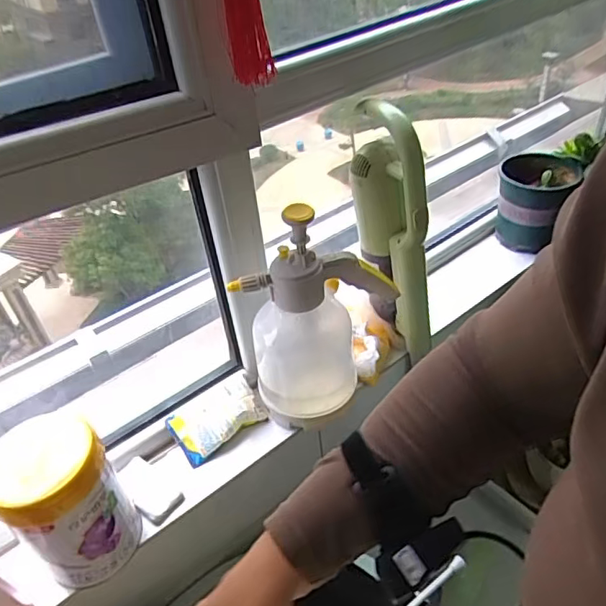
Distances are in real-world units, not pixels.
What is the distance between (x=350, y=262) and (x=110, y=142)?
0.347 m

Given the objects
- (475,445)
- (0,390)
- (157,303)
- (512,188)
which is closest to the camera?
(475,445)

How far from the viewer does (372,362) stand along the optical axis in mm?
842

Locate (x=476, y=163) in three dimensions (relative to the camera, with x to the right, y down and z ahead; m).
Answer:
(0.557, -0.446, 1.743)

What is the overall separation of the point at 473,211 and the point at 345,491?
912 millimetres

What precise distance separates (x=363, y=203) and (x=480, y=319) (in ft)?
1.290

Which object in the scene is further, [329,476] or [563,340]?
[329,476]

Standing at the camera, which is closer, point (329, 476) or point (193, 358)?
point (329, 476)

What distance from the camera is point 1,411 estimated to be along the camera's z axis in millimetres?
1191

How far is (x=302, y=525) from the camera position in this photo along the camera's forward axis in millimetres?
402

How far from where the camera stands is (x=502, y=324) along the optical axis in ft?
1.260

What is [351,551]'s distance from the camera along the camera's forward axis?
0.405 meters

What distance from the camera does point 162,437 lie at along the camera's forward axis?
826 mm

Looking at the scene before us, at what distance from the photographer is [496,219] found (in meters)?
1.137

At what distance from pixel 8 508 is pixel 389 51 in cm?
71.5

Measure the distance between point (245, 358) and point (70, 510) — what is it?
365mm

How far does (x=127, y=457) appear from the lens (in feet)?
2.638

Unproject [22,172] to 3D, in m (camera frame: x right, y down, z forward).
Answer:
(-0.239, -0.111, 0.463)

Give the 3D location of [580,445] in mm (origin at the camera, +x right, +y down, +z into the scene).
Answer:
(134, 69, 263)

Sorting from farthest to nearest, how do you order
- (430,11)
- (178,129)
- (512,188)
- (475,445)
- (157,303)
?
(157,303)
(512,188)
(430,11)
(178,129)
(475,445)

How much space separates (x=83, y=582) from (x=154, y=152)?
0.533 m

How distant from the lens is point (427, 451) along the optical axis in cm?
40.9

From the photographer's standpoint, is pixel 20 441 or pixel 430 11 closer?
pixel 430 11
